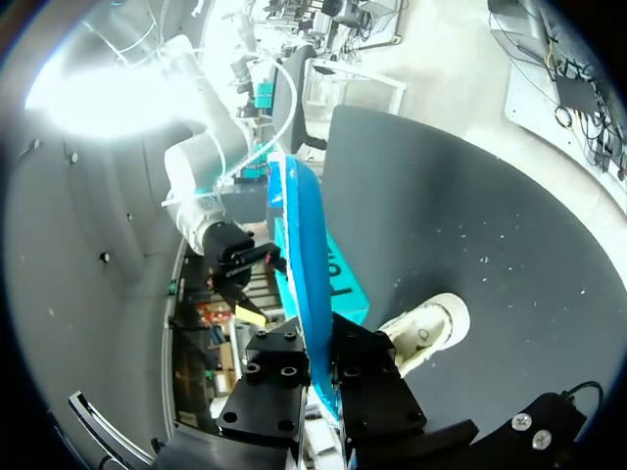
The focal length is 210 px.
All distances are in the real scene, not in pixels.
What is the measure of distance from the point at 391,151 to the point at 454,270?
23.5 cm

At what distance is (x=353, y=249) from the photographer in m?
0.523

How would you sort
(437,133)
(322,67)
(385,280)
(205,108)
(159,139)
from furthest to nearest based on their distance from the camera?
(159,139) → (322,67) → (385,280) → (205,108) → (437,133)

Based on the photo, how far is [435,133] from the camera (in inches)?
9.33

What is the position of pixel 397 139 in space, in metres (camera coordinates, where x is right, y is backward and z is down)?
(0.137, -0.318, -0.181)

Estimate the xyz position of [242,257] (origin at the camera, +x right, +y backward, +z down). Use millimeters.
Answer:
(-117, -297, 23)

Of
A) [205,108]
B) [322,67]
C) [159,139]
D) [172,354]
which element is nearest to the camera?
[205,108]

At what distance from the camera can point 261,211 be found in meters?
1.845

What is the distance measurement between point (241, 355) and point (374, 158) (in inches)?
95.37

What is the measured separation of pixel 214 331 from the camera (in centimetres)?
211.8

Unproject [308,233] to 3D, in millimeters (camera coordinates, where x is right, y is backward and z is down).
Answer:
(-4, -74, -3)

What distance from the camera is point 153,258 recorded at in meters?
2.701

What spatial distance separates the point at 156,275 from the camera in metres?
2.626

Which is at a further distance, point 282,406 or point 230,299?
point 230,299

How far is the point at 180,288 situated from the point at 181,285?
78mm

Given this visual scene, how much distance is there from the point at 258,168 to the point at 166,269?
8.987 ft

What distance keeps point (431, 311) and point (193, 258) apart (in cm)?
440.2

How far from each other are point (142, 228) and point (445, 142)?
159.33 inches

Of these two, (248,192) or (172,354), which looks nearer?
(248,192)

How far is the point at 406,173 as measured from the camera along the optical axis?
1.031 feet

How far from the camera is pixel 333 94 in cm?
197.2

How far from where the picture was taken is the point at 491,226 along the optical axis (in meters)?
0.179

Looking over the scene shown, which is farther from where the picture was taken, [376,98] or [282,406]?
[376,98]
